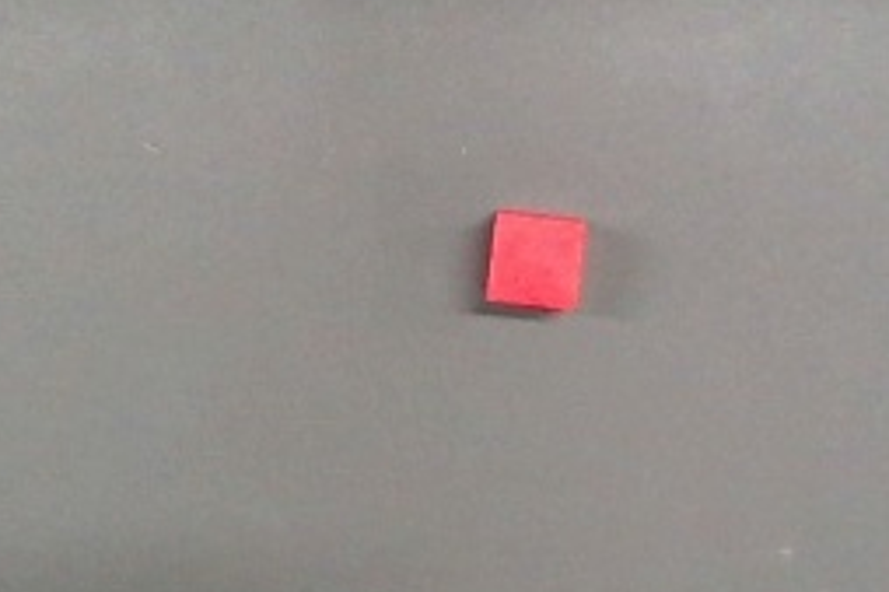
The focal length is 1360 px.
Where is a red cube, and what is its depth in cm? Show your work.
Pixel: (537, 264)
Edge pixels: (480, 258), (585, 266)
Apparent size = sqrt((585 - 480)^2 + (266 - 258)^2) = 105 px
Actual size ≈ 4.2 cm
Distance from the camera = focal length * actual size / apparent size = 1360 * 4.2 / 105 = 54.4 cm
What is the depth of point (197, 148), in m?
0.57
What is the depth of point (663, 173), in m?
0.57
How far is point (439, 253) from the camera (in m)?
0.58
